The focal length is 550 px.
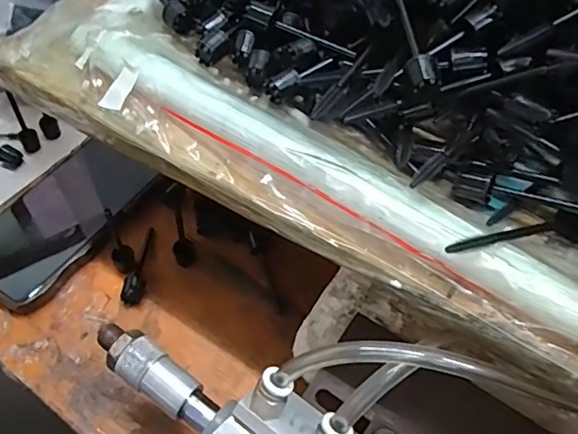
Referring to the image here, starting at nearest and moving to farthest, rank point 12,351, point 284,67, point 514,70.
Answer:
point 514,70
point 284,67
point 12,351

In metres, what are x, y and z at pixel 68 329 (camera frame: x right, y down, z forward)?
(-0.147, 0.075, 0.356)

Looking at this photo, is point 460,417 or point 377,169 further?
point 460,417

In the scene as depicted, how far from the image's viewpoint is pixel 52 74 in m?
0.297

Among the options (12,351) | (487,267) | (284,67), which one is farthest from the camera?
(12,351)

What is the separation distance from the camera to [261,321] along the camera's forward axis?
1.217 ft

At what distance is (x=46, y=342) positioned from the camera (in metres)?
0.349

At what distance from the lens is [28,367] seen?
34.0 cm

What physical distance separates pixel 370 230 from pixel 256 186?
58mm

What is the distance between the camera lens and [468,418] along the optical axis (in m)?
0.281

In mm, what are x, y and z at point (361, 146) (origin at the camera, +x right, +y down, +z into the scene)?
(36, -35, 274)

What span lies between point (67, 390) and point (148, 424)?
0.058 meters

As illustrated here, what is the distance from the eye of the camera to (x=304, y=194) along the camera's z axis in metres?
0.249

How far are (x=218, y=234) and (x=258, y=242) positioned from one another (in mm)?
34

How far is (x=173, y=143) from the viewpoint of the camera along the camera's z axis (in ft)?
0.896

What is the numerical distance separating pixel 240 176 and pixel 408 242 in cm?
8.5

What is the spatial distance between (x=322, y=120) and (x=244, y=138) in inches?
1.73

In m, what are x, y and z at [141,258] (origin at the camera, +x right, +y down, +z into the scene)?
(-0.106, 0.030, 0.389)

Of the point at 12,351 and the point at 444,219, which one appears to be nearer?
the point at 444,219

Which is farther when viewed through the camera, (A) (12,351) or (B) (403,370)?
(A) (12,351)

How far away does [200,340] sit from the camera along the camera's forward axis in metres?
0.356

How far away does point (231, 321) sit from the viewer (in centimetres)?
36.5

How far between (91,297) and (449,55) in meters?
0.271
